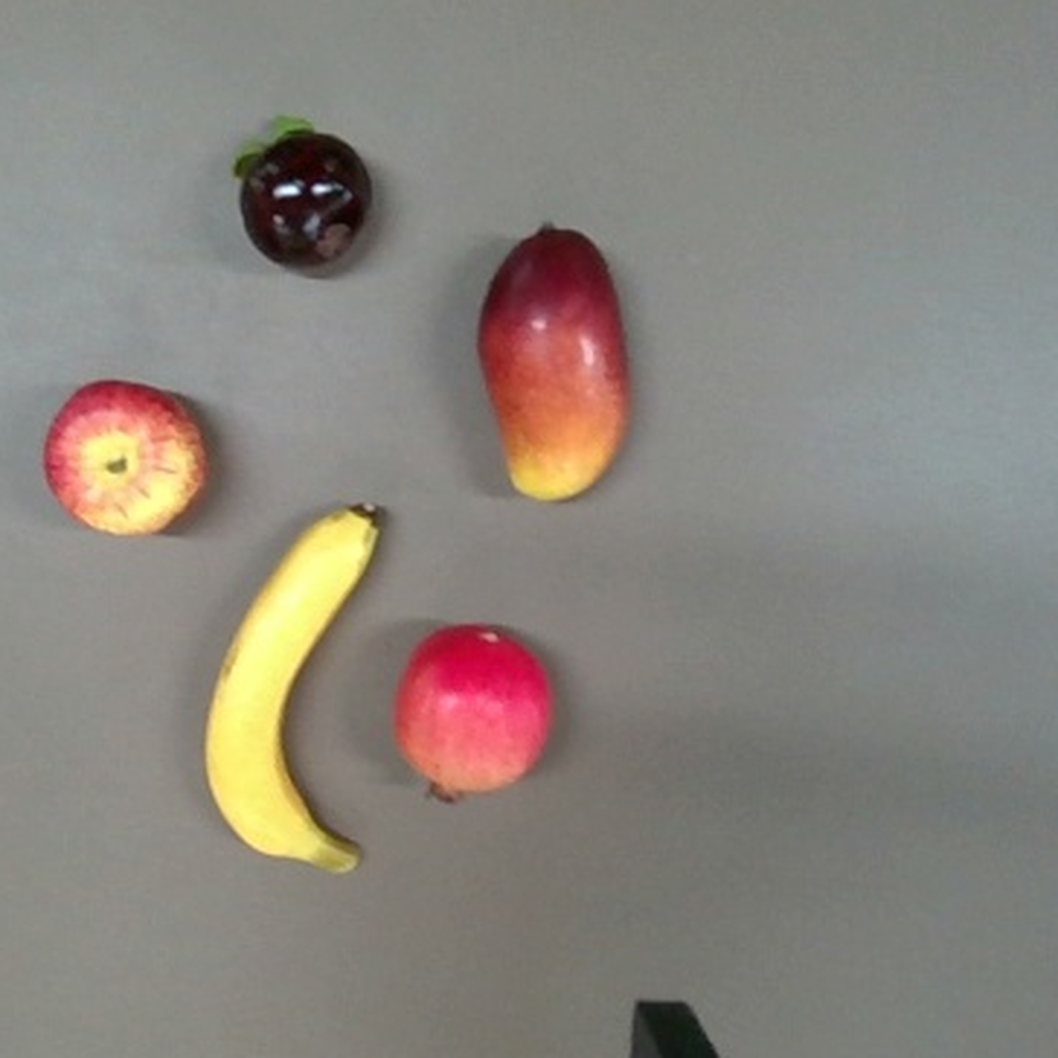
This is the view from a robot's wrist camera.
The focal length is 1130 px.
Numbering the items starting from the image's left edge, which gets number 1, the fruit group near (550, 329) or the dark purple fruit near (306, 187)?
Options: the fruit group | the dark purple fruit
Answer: the dark purple fruit
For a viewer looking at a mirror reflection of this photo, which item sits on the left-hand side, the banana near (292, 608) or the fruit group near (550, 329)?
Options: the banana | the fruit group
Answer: the fruit group
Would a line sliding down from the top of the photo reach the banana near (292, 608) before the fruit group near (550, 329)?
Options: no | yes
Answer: no
